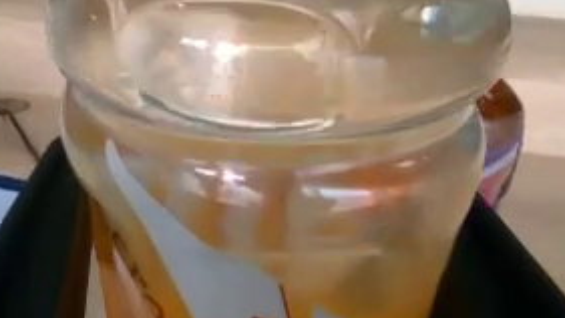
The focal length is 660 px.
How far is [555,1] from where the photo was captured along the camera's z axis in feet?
1.704

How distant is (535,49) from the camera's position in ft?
2.057

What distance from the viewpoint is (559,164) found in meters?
0.661

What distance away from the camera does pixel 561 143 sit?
26.32 inches

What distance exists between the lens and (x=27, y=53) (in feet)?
2.260
